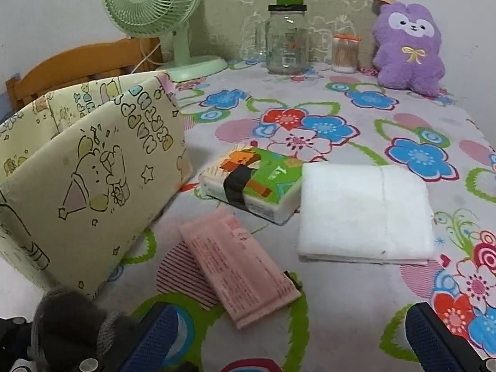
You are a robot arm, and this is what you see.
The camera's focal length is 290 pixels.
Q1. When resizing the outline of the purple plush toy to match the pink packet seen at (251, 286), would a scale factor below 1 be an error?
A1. no

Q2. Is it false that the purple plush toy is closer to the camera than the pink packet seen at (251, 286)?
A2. yes

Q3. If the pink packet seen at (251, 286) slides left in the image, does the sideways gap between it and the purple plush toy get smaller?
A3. no

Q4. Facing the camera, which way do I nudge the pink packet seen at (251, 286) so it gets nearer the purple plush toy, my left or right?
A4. left

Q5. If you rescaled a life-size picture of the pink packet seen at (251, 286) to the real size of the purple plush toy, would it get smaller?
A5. no

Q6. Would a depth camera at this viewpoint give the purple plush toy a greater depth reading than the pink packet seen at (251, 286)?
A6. yes

